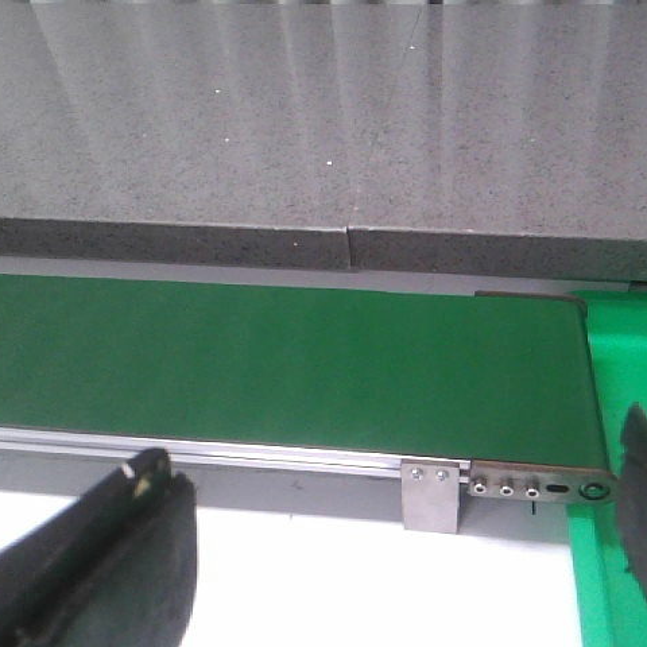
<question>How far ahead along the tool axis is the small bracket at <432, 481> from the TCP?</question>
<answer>~0.227 m</answer>
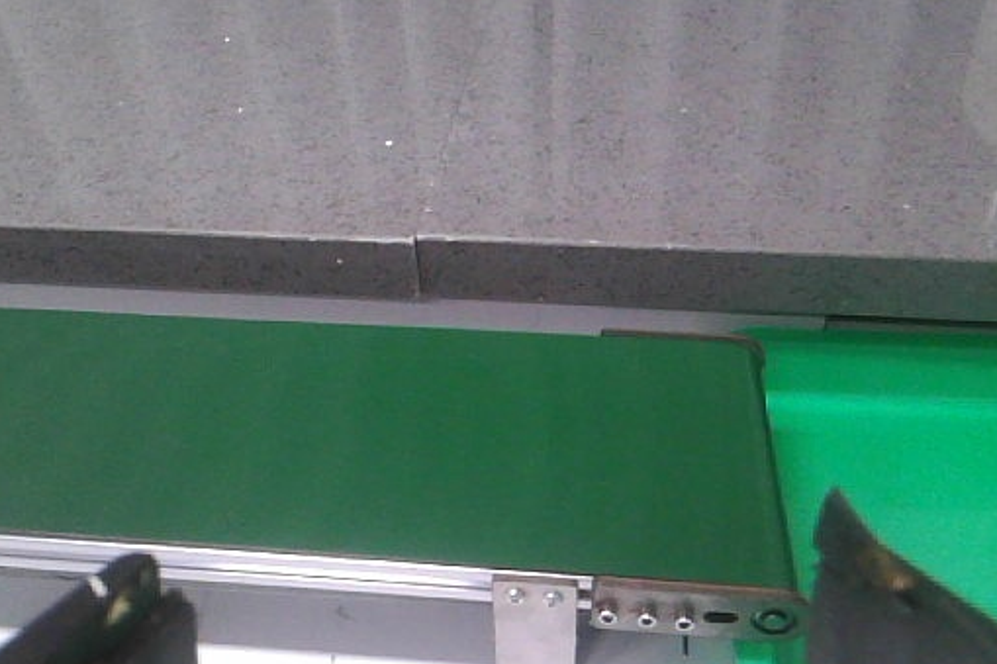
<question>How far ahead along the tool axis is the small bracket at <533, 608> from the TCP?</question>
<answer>~0.226 m</answer>
